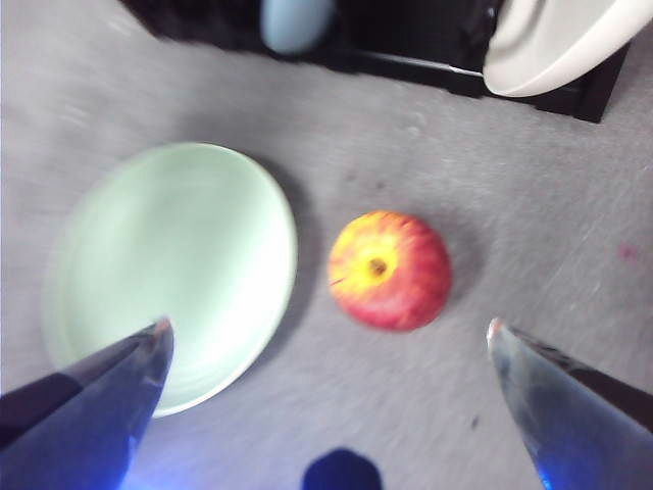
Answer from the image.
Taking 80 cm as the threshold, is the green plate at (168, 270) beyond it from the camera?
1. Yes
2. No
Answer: 2. No
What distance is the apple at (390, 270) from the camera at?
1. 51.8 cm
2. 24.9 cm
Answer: 2. 24.9 cm
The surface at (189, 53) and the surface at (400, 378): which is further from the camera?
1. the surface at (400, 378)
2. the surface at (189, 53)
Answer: 2. the surface at (189, 53)
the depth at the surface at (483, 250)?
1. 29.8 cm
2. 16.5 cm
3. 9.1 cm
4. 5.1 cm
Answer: 1. 29.8 cm
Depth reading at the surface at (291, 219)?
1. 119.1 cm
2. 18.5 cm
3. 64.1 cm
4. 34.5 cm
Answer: 4. 34.5 cm
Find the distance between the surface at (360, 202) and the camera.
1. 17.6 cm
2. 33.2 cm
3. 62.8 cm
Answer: 2. 33.2 cm
